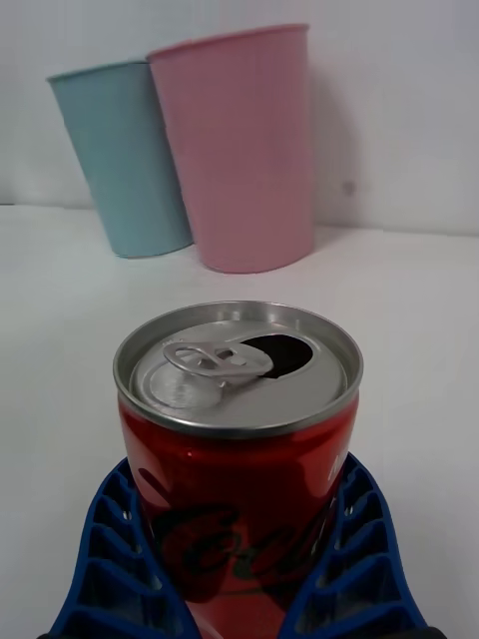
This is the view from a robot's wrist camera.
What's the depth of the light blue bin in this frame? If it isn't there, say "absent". Around 0.460 meters.
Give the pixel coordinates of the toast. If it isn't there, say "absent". absent
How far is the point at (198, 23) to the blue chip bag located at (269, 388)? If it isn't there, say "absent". absent
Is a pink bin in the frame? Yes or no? Yes
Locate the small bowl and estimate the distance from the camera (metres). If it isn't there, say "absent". absent
